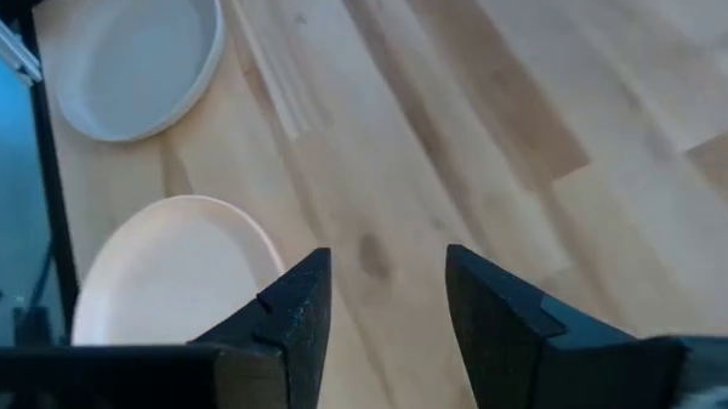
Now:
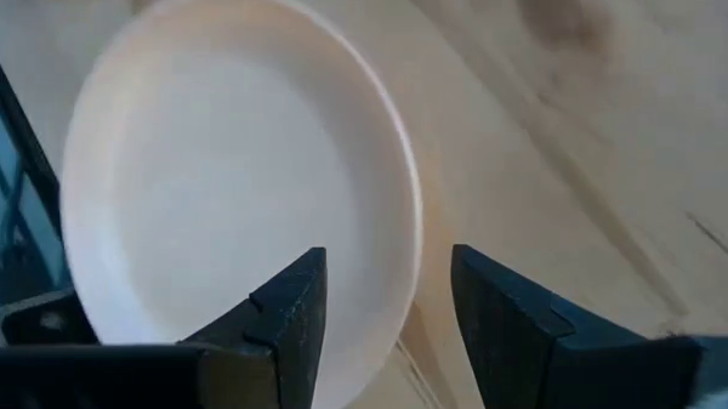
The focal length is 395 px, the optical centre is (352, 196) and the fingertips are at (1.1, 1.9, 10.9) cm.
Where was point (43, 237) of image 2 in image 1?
[53, 311]
